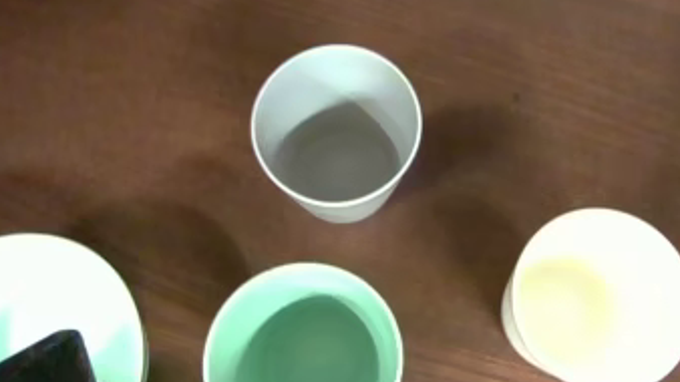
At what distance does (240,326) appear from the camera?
0.300m

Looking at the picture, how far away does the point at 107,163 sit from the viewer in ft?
1.267

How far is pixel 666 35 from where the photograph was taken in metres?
0.390

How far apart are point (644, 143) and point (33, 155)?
1.164ft

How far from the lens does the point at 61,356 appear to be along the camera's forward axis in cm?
9.4

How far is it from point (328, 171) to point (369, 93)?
60 millimetres

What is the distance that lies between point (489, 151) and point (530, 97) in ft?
0.144

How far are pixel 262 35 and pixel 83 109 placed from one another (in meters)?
0.112

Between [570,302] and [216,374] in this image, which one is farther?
[570,302]

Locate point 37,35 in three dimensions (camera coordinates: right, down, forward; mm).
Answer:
(-183, -96, 411)

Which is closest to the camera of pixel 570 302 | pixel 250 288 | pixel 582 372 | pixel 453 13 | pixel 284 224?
pixel 250 288

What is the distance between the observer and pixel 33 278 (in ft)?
1.155

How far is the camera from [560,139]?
0.375 m

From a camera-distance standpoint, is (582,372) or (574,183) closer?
(582,372)

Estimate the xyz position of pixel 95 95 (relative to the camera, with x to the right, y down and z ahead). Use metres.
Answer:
(-0.142, -0.057, 0.398)

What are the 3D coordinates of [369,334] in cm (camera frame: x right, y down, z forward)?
(1.6, 7.3, 34.2)

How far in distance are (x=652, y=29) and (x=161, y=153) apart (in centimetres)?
31.2

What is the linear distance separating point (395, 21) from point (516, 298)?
8.05 inches

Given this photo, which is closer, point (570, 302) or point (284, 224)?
point (570, 302)

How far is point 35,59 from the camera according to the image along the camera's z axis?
40.7cm

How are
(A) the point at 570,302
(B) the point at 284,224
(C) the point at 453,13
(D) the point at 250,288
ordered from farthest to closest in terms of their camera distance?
(C) the point at 453,13
(B) the point at 284,224
(A) the point at 570,302
(D) the point at 250,288

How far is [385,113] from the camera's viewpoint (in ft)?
1.123

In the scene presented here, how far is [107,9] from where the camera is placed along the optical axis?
0.415 metres
